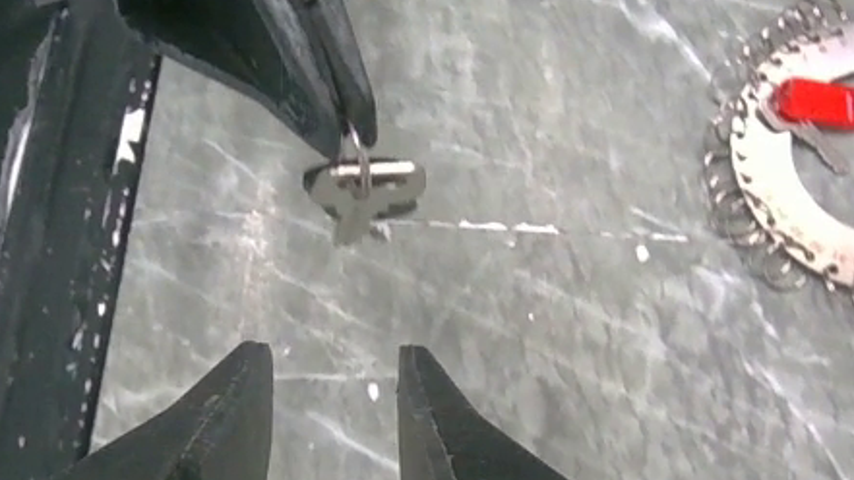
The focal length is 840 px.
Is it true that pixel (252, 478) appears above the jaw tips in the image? no
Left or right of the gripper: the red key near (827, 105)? right
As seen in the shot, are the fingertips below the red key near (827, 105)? yes
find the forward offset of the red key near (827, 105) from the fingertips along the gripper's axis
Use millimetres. approx. 233 millimetres
